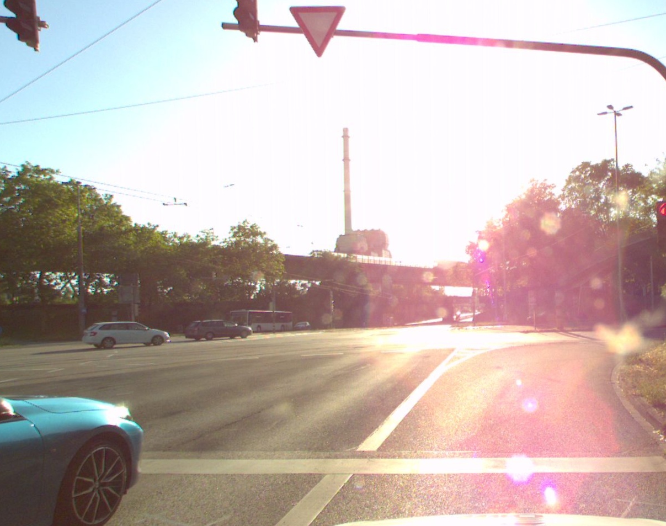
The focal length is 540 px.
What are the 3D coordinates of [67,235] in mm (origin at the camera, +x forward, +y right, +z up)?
(67914, -26362, 2355)

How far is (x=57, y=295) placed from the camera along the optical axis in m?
67.1

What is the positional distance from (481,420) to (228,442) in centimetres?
318

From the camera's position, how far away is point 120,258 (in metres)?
71.1

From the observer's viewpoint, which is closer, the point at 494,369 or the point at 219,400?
the point at 219,400

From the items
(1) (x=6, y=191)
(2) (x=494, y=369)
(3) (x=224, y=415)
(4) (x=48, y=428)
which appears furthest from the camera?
(1) (x=6, y=191)

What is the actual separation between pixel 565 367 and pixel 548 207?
6584 cm

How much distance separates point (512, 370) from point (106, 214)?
255ft

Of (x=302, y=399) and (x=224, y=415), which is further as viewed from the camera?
(x=302, y=399)

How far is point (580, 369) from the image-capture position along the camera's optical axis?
39.9 ft

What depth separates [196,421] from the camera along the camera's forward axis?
27.9ft

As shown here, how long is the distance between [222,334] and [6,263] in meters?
33.5

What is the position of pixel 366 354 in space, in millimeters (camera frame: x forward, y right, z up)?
(19629, 1269, -3276)

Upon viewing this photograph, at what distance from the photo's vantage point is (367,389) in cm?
1077

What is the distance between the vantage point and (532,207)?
246 ft

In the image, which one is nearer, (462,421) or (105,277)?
(462,421)

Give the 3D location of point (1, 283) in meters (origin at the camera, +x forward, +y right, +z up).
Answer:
(71.00, -33.87, -2.71)

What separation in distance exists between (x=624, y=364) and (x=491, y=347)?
8.74m

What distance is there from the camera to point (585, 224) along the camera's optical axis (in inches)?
2639

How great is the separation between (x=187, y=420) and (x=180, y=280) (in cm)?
6552

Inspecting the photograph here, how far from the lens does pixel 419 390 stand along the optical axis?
1012cm

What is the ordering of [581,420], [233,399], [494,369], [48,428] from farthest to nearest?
[494,369] > [233,399] > [581,420] > [48,428]

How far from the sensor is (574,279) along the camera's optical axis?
2643 inches
